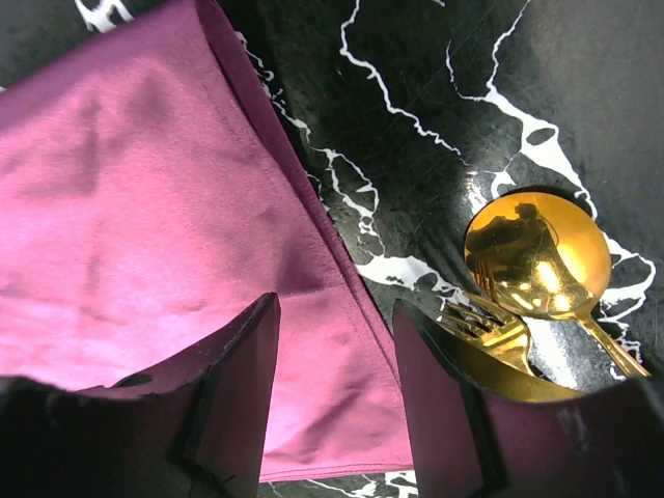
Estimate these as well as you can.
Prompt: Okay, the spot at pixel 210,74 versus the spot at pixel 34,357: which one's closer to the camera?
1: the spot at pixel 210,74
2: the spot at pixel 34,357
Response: 1

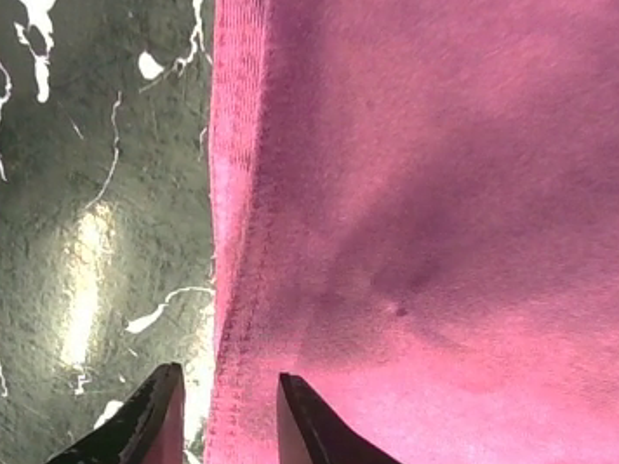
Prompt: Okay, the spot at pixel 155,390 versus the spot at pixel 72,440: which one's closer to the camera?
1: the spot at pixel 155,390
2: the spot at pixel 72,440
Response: 1

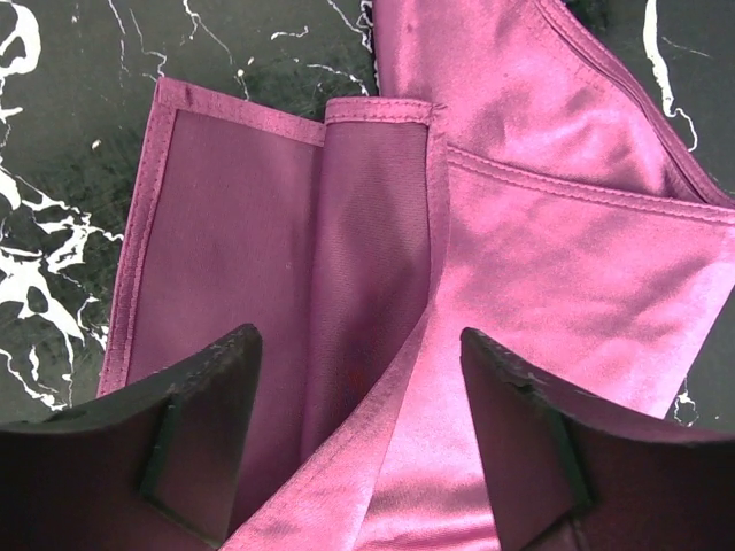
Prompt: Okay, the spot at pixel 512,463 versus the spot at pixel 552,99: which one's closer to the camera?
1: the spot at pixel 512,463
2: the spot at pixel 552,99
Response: 1

